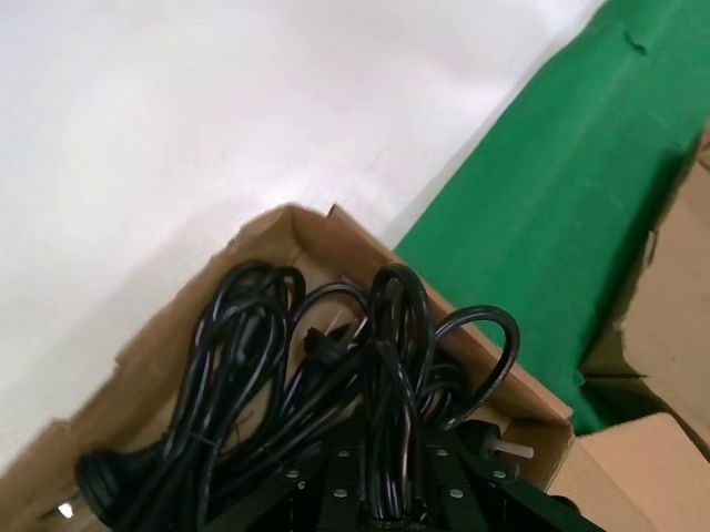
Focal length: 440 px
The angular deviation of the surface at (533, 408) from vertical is 8 deg.
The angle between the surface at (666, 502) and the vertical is 58 deg.
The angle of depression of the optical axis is 71 deg.
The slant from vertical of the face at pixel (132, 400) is 28 deg.
